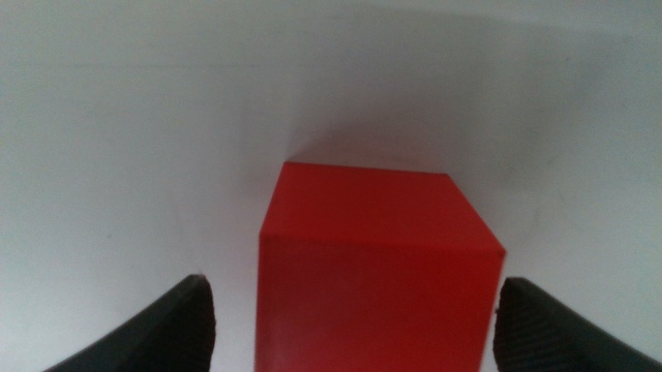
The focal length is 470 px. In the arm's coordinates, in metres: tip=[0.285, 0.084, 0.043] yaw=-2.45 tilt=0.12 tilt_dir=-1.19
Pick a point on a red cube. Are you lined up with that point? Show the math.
Red cube: at (383, 253)
Spot straight below the gripper: (353, 314)
Error right in the image ≈ 0.004 m
Error up in the image ≈ 0.024 m
Image right, in the arm's axes = (cos(yaw), sin(yaw)) = (cos(-2.45), sin(-2.45)) = (-0.770, -0.638)
Image up, in the arm's axes = (-sin(yaw), cos(yaw)) = (0.638, -0.770)
Move = error right × image right + error up × image up = 0.004 × (-0.770, -0.638) + 0.024 × (0.638, -0.770) = (0.012, -0.021) m
Target = tip + move = (0.285, 0.084) + (0.012, -0.021) = (0.297, 0.063) m
Distance to move = √(0.012² + (-0.021)²) = 0.024 m
Lined up (within 0.02 m)? 0.024 ≥ 0.02, so no
